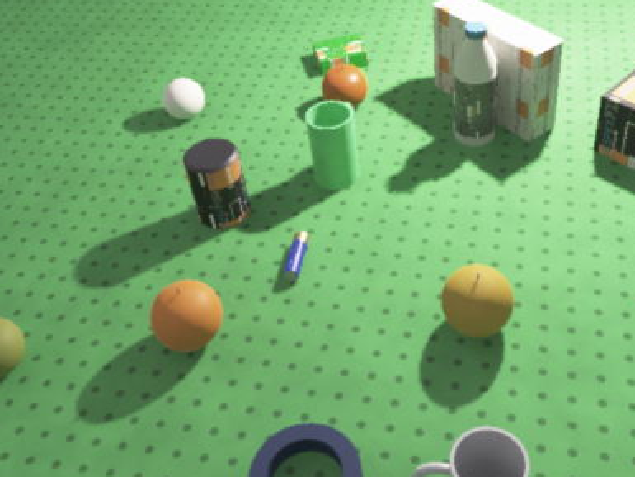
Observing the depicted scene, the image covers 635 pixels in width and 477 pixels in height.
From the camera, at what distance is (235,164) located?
1.032m

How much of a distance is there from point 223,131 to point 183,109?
2.84 inches

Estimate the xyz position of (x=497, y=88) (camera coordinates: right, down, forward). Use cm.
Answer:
(27.1, -22.6, 114.7)

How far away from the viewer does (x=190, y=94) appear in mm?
1249

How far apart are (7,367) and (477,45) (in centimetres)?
72.2

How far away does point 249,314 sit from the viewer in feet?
3.200

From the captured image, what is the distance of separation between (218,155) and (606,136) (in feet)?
1.794

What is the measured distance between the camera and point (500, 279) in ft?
2.867

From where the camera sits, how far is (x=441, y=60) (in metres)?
1.231

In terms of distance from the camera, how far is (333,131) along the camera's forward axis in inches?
41.27

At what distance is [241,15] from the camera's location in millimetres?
1532

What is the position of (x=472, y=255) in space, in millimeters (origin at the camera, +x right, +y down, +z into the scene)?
(200, 21, 1001)

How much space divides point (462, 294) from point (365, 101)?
50.7 centimetres

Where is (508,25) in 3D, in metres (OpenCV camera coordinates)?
(0.280, -0.311, 1.106)

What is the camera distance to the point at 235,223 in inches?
42.71

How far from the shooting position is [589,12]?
139.7 cm
